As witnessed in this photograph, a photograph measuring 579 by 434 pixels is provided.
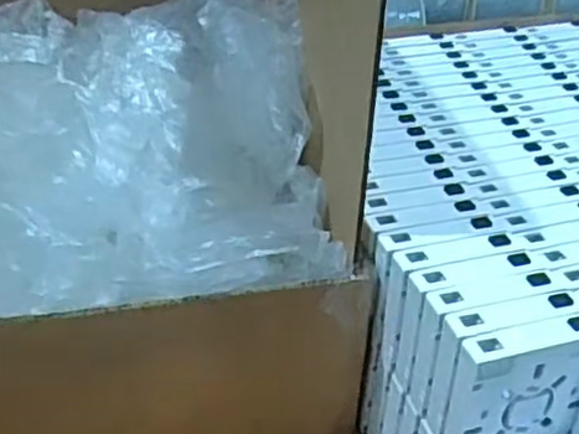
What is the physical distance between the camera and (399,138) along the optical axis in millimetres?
601

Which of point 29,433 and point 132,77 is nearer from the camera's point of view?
point 29,433

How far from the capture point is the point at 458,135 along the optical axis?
0.610m

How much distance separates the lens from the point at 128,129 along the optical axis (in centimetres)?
52.6

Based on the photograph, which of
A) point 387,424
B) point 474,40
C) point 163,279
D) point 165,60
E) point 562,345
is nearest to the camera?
point 562,345

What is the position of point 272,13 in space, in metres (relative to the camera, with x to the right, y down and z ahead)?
(-0.011, -0.146, 0.581)

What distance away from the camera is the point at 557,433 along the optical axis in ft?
1.491

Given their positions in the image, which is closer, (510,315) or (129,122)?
(510,315)

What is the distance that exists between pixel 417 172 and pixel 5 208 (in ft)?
0.894

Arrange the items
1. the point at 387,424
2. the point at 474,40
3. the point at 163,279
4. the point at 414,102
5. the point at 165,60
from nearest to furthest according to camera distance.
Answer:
the point at 163,279 → the point at 387,424 → the point at 165,60 → the point at 414,102 → the point at 474,40

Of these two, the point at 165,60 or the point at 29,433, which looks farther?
the point at 165,60

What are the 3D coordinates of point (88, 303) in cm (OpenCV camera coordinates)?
(-11.5, 5.0, 45.6)

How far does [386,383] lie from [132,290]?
0.181 meters

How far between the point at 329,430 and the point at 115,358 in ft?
0.559

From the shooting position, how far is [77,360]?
0.468m

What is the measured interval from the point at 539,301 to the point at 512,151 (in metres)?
0.185

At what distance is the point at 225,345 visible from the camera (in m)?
0.484

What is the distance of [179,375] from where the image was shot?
1.605 ft

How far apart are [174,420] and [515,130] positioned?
345 millimetres

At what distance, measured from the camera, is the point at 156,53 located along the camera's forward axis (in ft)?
1.925

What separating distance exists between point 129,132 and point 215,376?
169mm

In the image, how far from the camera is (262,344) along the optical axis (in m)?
0.489

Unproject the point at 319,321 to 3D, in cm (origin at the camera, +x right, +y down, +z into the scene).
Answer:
(1.9, 6.7, 49.0)
